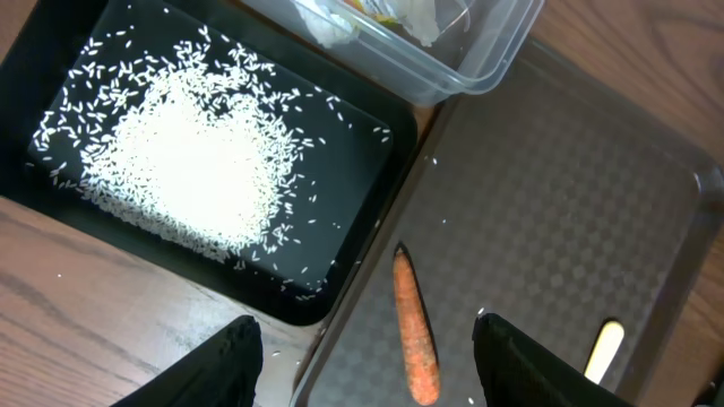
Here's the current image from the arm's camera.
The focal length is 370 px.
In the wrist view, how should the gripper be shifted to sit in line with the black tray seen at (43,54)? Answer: left by 22.8 centimeters; up by 5.4 centimeters
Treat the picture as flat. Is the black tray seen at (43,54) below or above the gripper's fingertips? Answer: above
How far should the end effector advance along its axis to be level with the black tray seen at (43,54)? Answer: 20.7 centimeters
